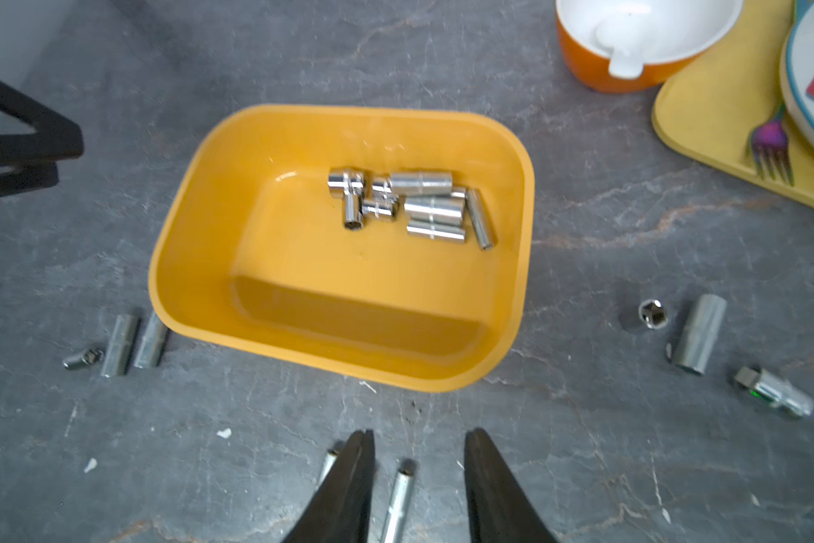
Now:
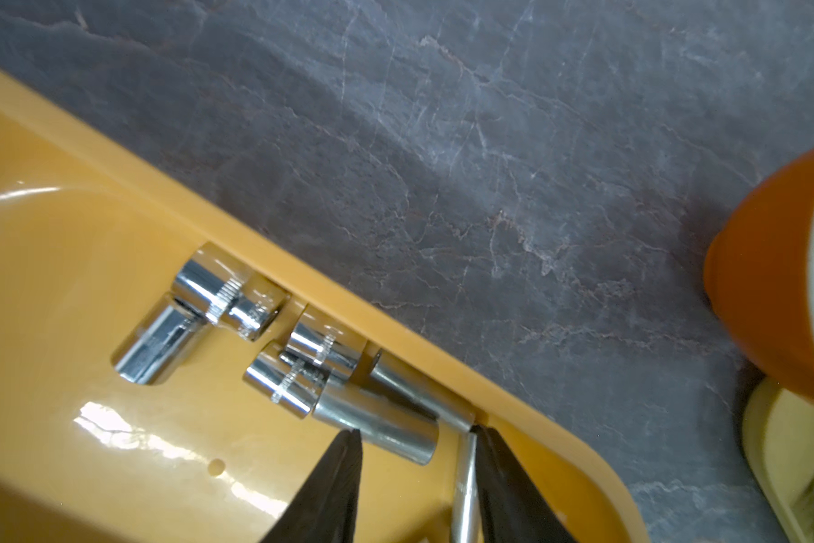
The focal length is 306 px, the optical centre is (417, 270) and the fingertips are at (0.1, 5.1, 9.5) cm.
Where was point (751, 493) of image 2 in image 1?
[699, 169]
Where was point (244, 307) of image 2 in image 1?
[354, 181]
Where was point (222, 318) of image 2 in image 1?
[348, 189]
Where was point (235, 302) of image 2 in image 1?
[350, 181]
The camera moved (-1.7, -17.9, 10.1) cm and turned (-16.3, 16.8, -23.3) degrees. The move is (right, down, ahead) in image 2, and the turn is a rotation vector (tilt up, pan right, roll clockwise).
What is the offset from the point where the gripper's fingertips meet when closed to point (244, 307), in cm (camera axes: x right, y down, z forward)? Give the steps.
Same point in image 1: (354, 181)
Lens distortion: small
Corrected for the turn = (354, 181) rotated by (16.3, -16.8, 23.3) degrees = (309, 16)
Disparity in y = 16 − 307 = -291 px
Pixels from centre = 16 − 270 = -254 px
Depth = (focal length × move down − pixels from centre × move ahead) / disparity = (306 × (-17.9) − (-254) × 10.1) / (-291) = (-5477.4 − (-2565.4)) / (-291) = -2912 / (-291) = 10.0 cm
Right of the camera = (x − centre x) × depth / focal length = (244 − 417) × 10.0 / 306 = -5.7 cm
Down from the camera = (y − centre y) × depth / focal length = (307 − 270) × 10.0 / 306 = 1.2 cm
Offset = (right, down, depth) − fingertips = (-5.7, 1.2, 10.0) − (0.1, 5.1, 9.5) = (-5.8, -3.9, 0.5) cm
Between the fingers? no
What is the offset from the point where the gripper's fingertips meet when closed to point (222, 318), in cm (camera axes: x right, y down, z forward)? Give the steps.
Same point in image 1: (348, 189)
Lens distortion: small
Corrected for the turn = (348, 189) rotated by (16.3, -16.8, 23.3) degrees = (298, 22)
Disparity in y = 22 − 318 = -296 px
Pixels from centre = 22 − 270 = -248 px
Depth = (focal length × move down − pixels from centre × move ahead) / disparity = (306 × (-17.9) − (-248) × 10.1) / (-296) = (-5477.4 − (-2504.8)) / (-296) = -2972.6 / (-296) = 10.0 cm
Right of the camera = (x − centre x) × depth / focal length = (222 − 417) × 10.0 / 306 = -6.4 cm
Down from the camera = (y − centre y) × depth / focal length = (318 − 270) × 10.0 / 306 = 1.6 cm
Offset = (right, down, depth) − fingertips = (-6.4, 1.6, 10.0) − (0.1, 5.1, 9.5) = (-6.5, -3.5, 0.5) cm
Between the fingers? no
